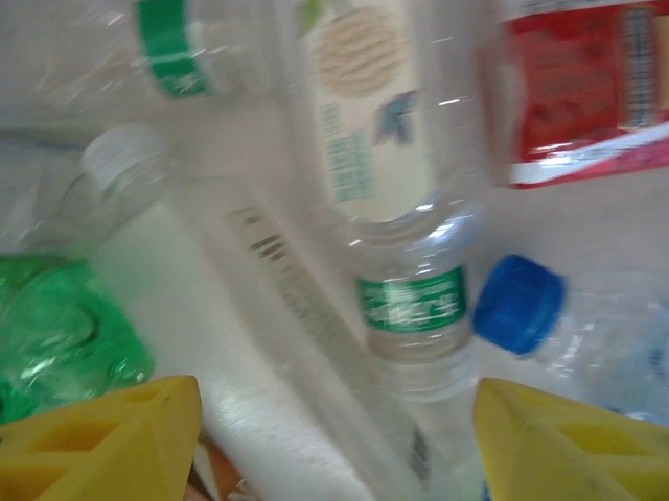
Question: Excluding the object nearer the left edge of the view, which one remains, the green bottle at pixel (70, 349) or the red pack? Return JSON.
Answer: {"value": "the red pack"}

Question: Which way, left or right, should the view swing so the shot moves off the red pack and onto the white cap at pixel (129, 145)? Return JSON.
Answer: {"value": "left"}

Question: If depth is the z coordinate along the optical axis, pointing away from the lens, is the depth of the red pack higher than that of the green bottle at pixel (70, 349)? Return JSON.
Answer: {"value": "no"}

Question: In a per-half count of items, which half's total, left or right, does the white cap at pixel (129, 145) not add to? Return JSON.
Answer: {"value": "right"}

